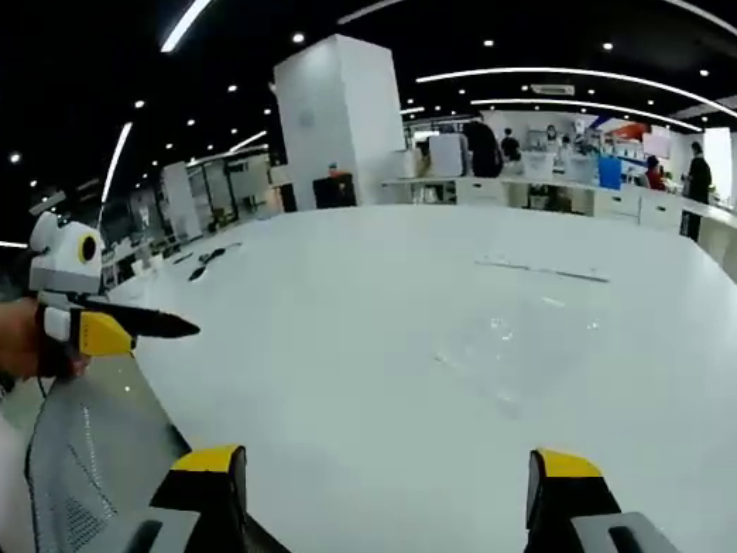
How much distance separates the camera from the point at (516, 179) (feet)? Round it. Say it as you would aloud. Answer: Seven feet
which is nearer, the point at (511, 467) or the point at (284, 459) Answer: The point at (511, 467)
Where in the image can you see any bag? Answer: (518, 342)
